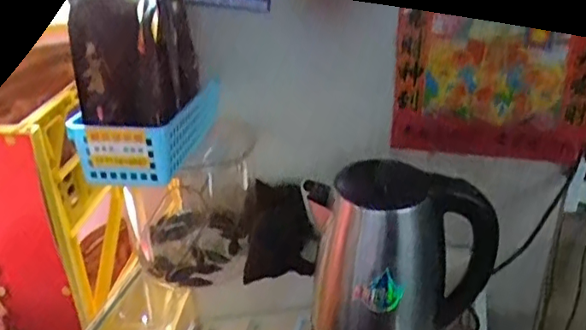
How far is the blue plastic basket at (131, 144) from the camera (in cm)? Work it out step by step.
Endpoints: (66, 135), (219, 98)
Actual size ~ 21.6 cm
Apparent size = sqrt((219 - 66)**2 + (135 - 98)**2) = 157 px
Focal length ~ 580 px
Depth = focal length * actual size / apparent size = 580 * 21.6 / 157 = 79.8 cm
